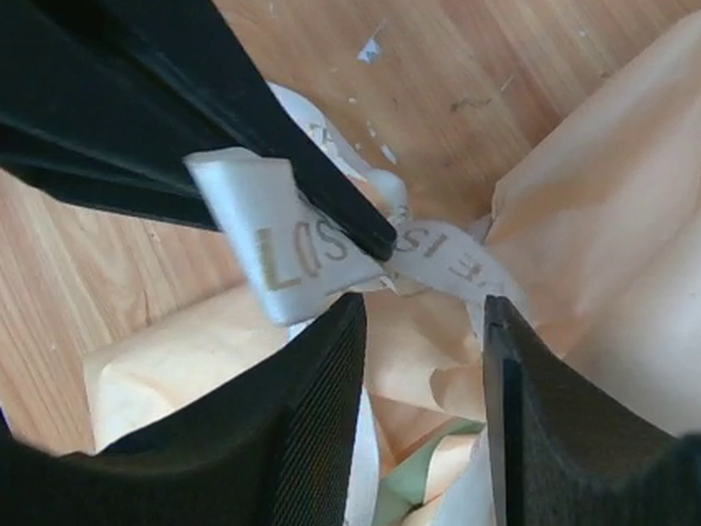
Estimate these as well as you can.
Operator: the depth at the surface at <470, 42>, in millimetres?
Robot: 256 mm.
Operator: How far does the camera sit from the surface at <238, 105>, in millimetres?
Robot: 132 mm.
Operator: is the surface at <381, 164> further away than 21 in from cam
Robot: No.
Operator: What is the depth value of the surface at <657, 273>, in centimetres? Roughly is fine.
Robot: 14 cm.
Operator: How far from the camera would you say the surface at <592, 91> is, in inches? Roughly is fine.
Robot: 9 in.
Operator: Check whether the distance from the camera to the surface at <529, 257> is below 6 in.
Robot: No.
